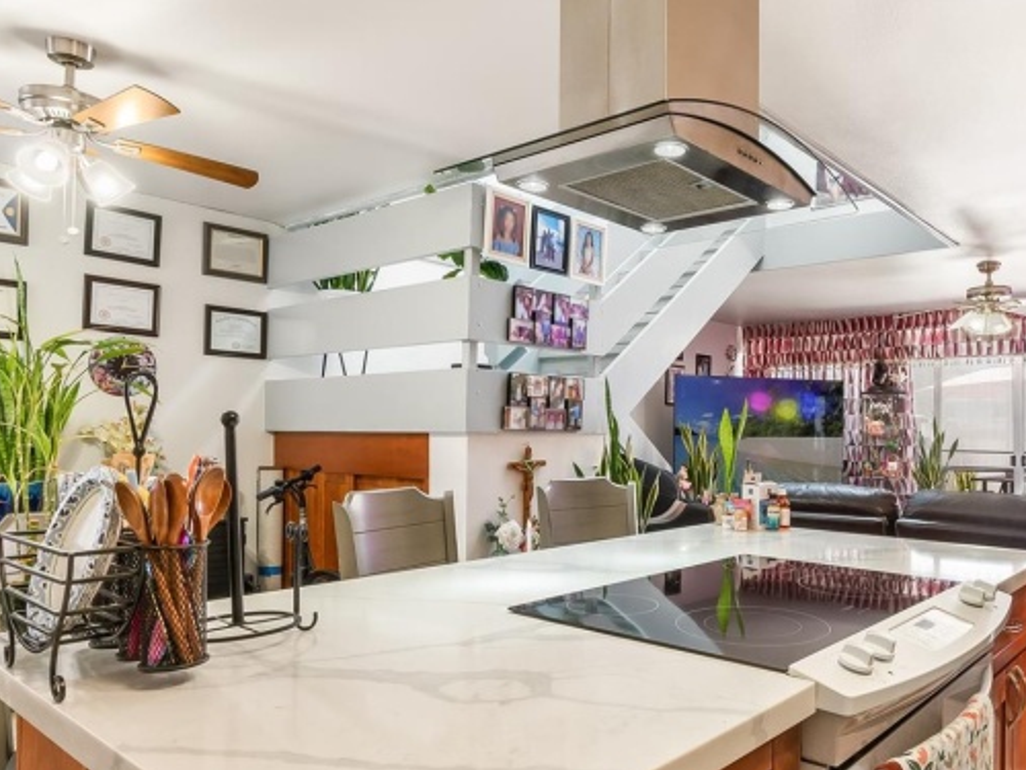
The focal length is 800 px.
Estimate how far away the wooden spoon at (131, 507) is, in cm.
98.1
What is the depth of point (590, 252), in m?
4.203
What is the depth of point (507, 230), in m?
3.750
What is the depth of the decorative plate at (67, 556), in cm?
107.0
